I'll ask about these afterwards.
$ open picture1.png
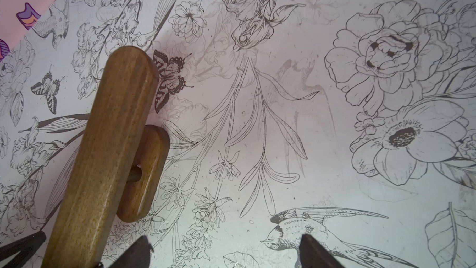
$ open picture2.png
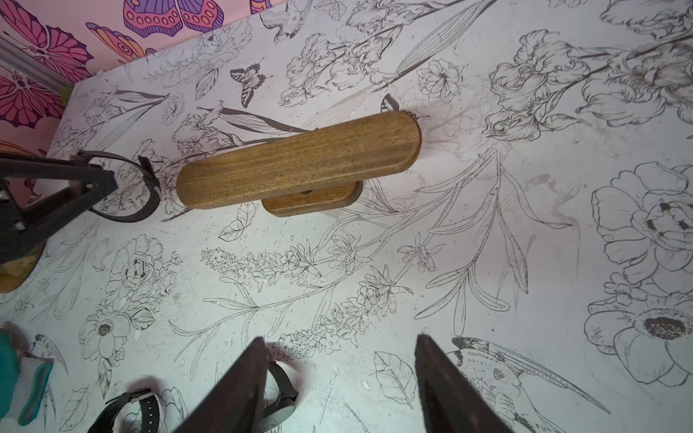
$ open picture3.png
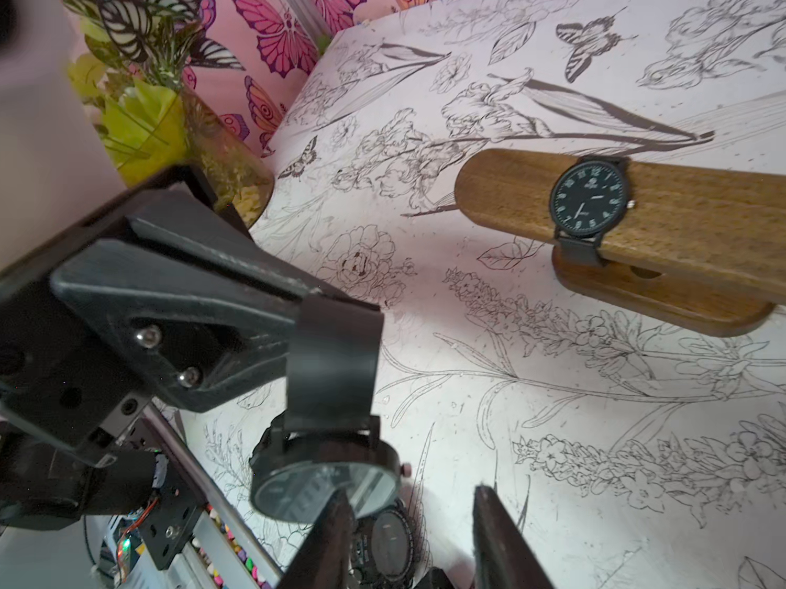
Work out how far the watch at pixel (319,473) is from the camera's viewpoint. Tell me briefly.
The camera is 0.083 m from the watch at pixel (319,473).

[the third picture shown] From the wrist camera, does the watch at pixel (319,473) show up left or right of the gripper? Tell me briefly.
The watch at pixel (319,473)? left.

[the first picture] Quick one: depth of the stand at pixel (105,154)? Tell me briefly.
0.167 m or so.

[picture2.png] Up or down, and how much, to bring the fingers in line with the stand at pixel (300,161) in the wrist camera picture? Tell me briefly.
Looks like 0.026 m up.

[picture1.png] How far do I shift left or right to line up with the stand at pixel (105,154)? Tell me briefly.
Best guess: 0.113 m left.

